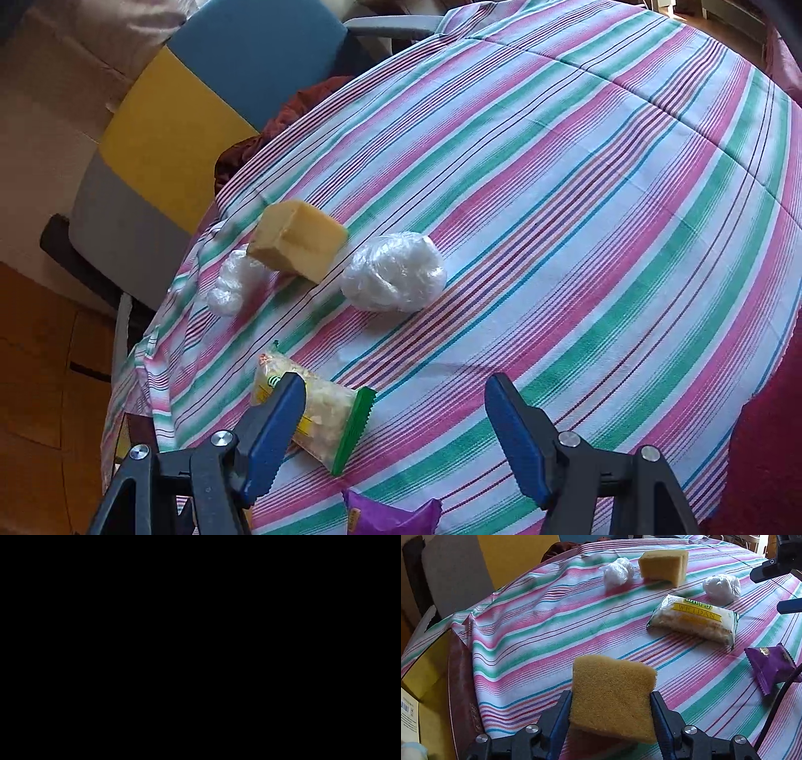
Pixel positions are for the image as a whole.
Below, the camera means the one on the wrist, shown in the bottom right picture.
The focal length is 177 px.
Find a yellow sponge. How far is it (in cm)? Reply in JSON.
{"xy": [612, 695], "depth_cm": 10.8}
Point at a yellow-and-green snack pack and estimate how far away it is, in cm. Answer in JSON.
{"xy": [694, 622], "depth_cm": 17.4}
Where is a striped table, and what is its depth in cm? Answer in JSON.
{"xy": [543, 626], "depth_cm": 21.6}
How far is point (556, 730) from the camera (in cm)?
7.8
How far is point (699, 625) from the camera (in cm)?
17.2
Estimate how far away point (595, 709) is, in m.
0.104
